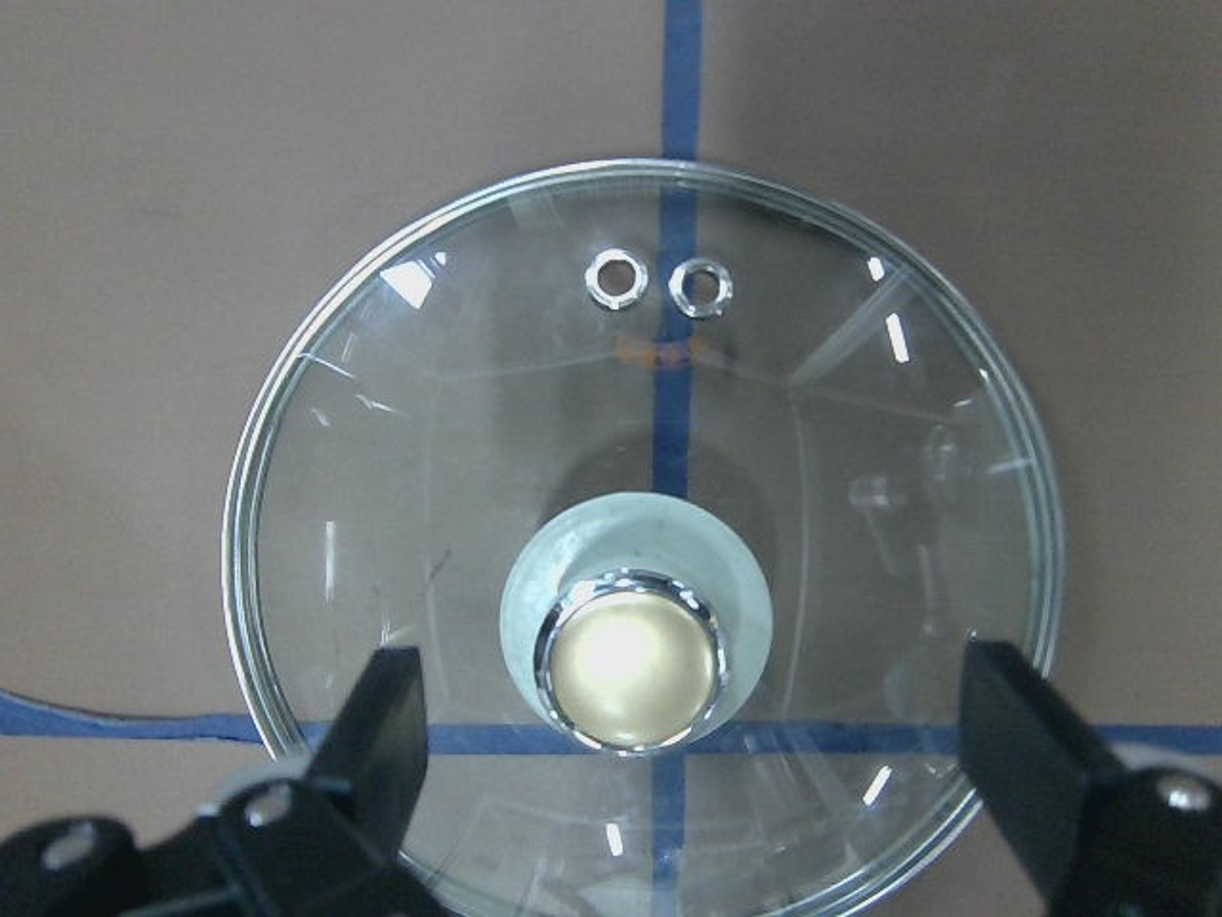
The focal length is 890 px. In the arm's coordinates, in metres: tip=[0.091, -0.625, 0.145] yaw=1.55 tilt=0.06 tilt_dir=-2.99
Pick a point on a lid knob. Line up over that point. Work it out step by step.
Lid knob: pixel (632, 656)
Where the gripper would land: (684, 607)
Offset right in the picture ≈ -0.012 m
Offset up in the picture ≈ -0.010 m
Picture right, in the arm's axes = (cos(yaw), sin(yaw)) = (cos(1.55), sin(1.55)) = (0.021, 1.000)
Picture up, in the arm's axes = (-sin(yaw), cos(yaw)) = (-1.000, 0.021)
Move = offset right × picture right + offset up × picture up = -0.012 × (0.021, 1.000) + (-0.010) × (-1.000, 0.021) = (0.010, -0.012) m
Target = tip + move = (0.091, -0.625) + (0.010, -0.012) = (0.101, -0.637) m
Distance to move = √(0.010² + (-0.012)²) = 0.016 m
Lined up to begin with (within 0.02 m)? 0.016 < 0.02, so yes
